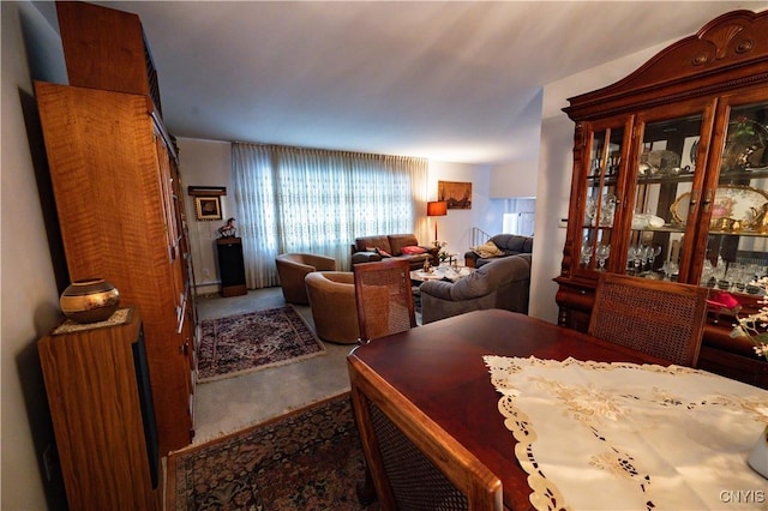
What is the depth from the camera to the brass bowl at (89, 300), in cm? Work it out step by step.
Edge pixels: (59, 300), (120, 300)
True size parallel to the image plane ≈ 24.6 cm
Apparent size = 120 - 59 = 61 px
Focal length ≈ 300 px
Distance from the camera = focal length * true size / apparent size = 300 * 24.6 / 61 = 121.0 cm
